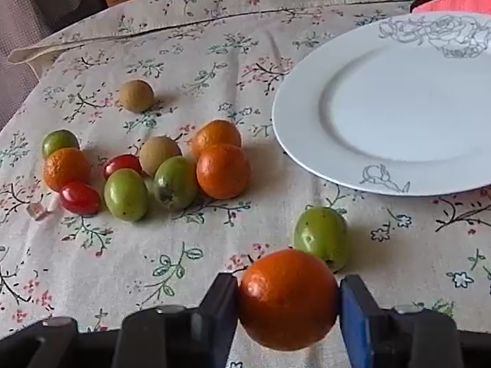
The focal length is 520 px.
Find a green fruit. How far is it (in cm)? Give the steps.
Location: (320, 234)
Endpoints: (297, 219), (350, 249)
Size in the image = sqrt((350 - 297)^2 + (249 - 219)^2) = 61 px
True size ≈ 2.9 cm
Depth = focal length * true size / size in the image = 520 * 2.9 / 61 = 24.7 cm
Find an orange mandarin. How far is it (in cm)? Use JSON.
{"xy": [288, 298], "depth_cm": 12.9}
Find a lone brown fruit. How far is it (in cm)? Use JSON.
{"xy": [136, 94], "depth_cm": 39.3}
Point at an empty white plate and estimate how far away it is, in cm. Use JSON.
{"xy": [432, 108], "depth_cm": 32.1}
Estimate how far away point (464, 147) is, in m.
0.284
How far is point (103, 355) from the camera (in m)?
0.087
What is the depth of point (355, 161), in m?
0.290
